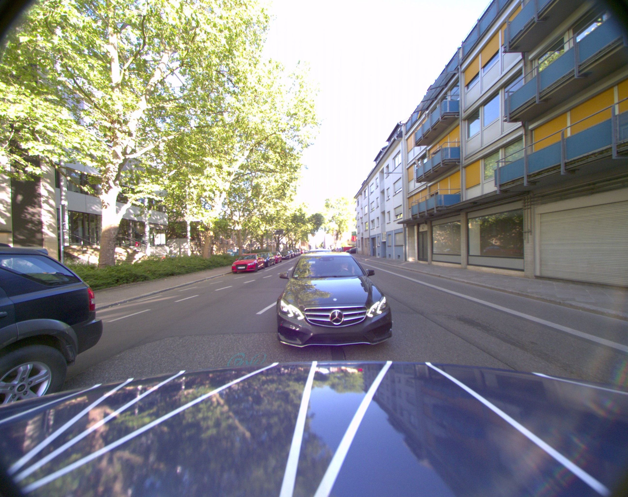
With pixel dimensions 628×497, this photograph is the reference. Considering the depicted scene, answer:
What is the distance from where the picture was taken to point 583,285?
23.7ft

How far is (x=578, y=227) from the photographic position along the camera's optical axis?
739 centimetres

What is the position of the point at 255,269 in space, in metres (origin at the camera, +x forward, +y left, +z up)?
(16.22, 4.37, -1.38)

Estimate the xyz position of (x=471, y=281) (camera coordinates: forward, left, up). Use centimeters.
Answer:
(986, -700, -136)

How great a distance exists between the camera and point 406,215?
69.5 ft

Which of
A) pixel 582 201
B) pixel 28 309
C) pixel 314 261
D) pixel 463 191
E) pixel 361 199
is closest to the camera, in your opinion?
pixel 28 309

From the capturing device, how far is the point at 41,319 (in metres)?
2.25

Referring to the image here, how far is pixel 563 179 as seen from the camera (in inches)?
270

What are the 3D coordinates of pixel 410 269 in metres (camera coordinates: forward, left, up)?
(15.65, -6.76, -1.32)

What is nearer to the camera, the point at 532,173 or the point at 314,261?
the point at 314,261

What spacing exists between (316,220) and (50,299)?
5266cm

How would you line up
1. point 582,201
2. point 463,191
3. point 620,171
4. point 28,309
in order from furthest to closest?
point 463,191 > point 582,201 > point 620,171 > point 28,309

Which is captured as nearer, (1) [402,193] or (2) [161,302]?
(2) [161,302]

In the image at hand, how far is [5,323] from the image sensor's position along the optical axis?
1997 millimetres

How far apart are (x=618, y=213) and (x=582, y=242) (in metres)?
1.19

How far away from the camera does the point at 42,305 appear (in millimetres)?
2343

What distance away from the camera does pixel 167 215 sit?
31.7m

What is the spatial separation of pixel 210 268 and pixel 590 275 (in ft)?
66.7

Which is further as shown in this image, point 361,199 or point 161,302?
point 361,199

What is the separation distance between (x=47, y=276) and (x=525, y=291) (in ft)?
37.6

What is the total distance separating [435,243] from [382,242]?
13299mm

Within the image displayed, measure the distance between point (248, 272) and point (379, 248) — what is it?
2009 centimetres

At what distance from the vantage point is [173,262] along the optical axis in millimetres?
15418
